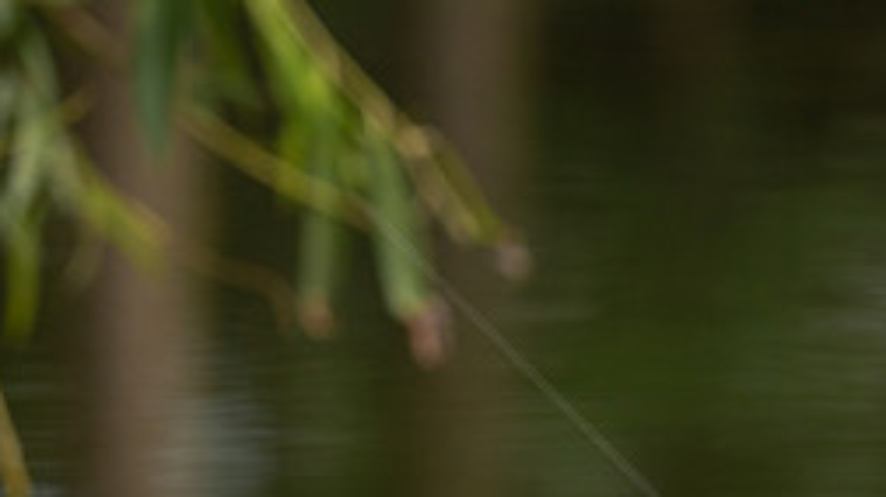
Relative to the camera, the green leaf at column 397, row 236 sits at a depth of 1.22m.
The estimated depth of pixel column 884, row 495 from the camera is 1.36m.
The z-distance from the camera to pixel column 688, row 425 is 1.47m.
The estimated distance from the green leaf at column 397, row 236 to pixel column 688, row 425 is 0.26m.
